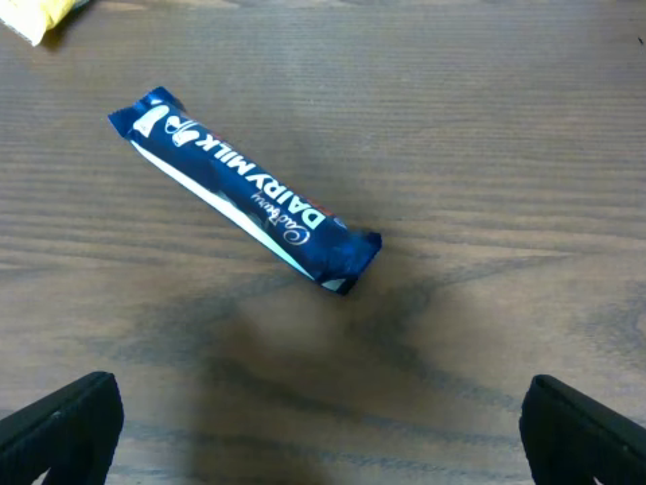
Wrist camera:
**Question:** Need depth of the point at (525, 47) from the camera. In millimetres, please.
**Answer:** 271 millimetres

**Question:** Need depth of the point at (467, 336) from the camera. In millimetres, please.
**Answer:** 198 millimetres

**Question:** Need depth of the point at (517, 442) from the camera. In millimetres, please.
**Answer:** 180 millimetres

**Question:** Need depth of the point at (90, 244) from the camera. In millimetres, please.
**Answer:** 213 millimetres

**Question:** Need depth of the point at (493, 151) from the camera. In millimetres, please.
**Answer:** 239 millimetres

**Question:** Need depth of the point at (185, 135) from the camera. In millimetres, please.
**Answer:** 210 millimetres

